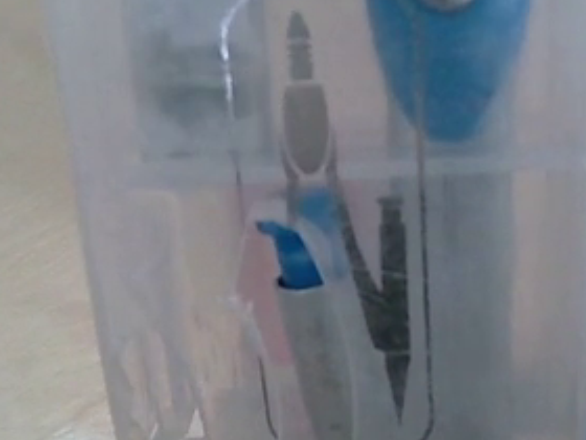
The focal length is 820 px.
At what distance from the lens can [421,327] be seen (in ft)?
0.237

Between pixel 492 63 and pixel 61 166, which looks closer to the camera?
pixel 492 63

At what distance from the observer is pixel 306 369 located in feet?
0.243

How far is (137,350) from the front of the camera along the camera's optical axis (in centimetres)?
7.6

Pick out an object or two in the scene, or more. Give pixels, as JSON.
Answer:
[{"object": "clear plastic compass box", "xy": [354, 162]}]

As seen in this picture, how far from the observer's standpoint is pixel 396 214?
0.230ft

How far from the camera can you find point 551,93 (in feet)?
0.218

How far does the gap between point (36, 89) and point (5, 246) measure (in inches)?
1.29

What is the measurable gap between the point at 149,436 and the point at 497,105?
0.143 ft

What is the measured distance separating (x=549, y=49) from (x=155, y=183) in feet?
0.115

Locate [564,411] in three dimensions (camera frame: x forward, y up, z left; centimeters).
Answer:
(7.2, -1.8, -2.5)

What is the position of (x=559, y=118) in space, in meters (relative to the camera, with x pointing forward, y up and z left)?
(0.067, 0.008, -0.022)

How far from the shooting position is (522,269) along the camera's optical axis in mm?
70

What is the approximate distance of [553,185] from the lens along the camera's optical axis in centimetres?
6.8

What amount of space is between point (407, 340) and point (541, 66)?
0.026 meters

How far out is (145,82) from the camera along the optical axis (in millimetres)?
71
